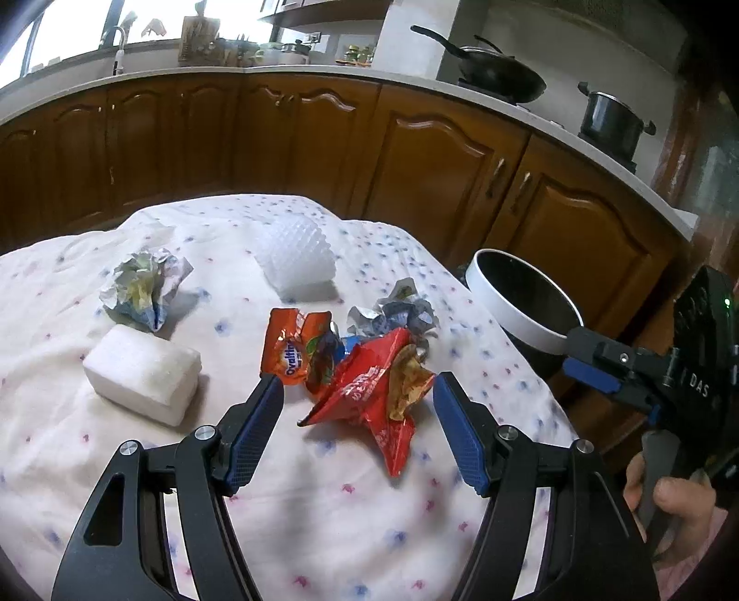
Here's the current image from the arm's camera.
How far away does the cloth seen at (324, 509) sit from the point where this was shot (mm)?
Approx. 133 mm
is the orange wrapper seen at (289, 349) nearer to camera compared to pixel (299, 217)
Yes
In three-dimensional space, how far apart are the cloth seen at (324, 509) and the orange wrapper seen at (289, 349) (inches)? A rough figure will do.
Approx. 4 in
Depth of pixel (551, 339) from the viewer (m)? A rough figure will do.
Approx. 0.27 m
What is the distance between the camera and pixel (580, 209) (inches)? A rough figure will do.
Approx. 18 in
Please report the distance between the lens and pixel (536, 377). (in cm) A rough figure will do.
Approx. 25 cm
